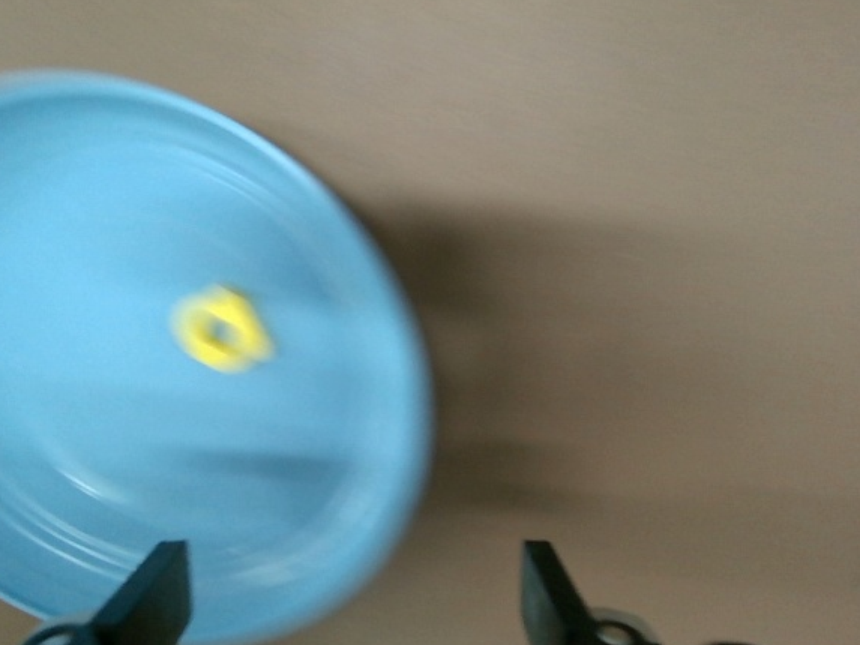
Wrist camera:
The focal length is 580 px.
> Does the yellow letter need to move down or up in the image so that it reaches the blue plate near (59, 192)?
Up.
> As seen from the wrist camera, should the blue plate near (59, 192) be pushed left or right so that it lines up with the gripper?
Right.
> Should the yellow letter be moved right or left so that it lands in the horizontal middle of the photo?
Right.
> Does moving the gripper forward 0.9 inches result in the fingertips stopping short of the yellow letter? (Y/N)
Y.
